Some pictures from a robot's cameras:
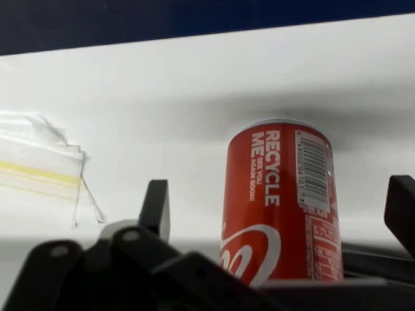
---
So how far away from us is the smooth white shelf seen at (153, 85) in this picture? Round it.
Approximately 19cm.
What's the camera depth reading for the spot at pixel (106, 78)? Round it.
Approximately 19cm.
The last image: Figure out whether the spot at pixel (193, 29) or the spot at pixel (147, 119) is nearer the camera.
The spot at pixel (193, 29).
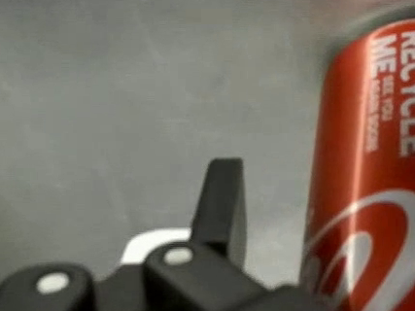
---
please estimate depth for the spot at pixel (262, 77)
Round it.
Approximately 20cm.
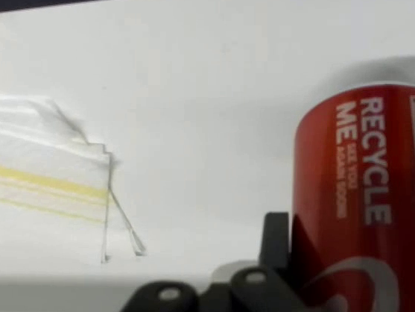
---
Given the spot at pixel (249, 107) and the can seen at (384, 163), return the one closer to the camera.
The can seen at (384, 163).
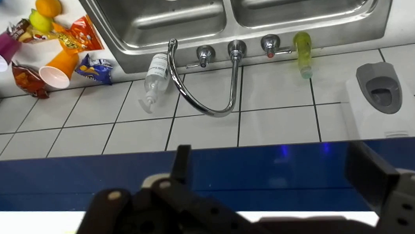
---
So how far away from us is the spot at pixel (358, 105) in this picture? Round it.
Approximately 61cm.
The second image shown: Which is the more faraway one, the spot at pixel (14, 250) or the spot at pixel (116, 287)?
The spot at pixel (14, 250).
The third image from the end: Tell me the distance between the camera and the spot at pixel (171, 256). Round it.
Approximately 12cm.
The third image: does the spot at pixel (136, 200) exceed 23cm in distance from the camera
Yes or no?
Yes.
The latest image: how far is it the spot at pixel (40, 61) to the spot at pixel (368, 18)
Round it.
Approximately 106cm.
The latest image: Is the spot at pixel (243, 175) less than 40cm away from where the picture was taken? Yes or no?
Yes.
